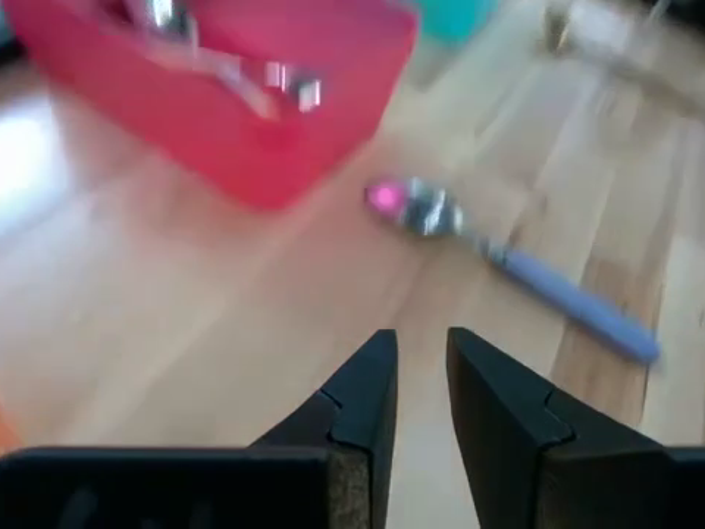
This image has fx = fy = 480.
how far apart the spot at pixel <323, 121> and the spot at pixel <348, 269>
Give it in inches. Around 2.7 in.
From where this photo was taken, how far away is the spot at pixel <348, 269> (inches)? Around 8.8 in.
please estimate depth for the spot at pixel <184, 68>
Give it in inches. Around 7.3 in.
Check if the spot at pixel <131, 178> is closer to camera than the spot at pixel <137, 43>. No.
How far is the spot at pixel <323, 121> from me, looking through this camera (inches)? Around 8.3 in.
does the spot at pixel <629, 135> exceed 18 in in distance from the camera No.
